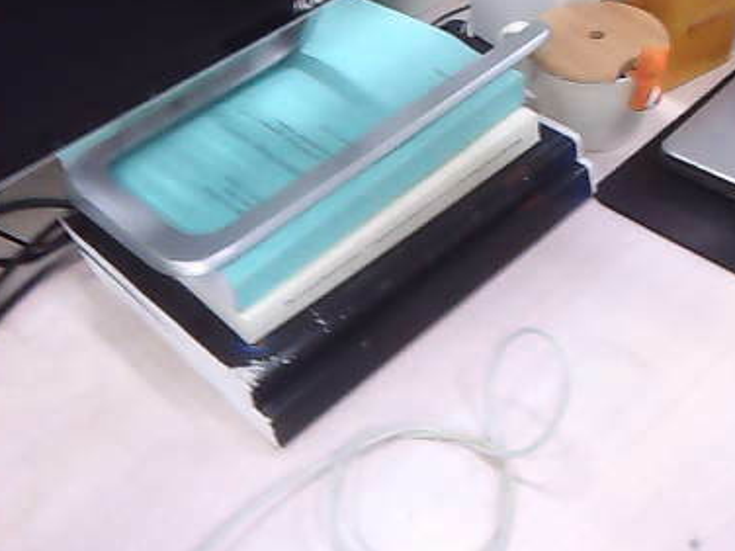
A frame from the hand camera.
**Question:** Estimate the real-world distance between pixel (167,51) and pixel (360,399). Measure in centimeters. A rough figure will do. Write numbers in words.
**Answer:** Twenty-three centimetres

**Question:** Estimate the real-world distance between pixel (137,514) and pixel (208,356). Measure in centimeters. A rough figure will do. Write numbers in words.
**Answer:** Nine centimetres

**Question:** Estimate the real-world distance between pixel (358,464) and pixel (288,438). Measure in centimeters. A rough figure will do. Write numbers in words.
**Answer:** Four centimetres

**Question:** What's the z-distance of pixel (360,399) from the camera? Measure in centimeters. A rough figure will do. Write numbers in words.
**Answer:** Fifty-three centimetres

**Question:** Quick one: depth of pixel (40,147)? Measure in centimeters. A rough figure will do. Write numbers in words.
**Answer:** Forty-three centimetres

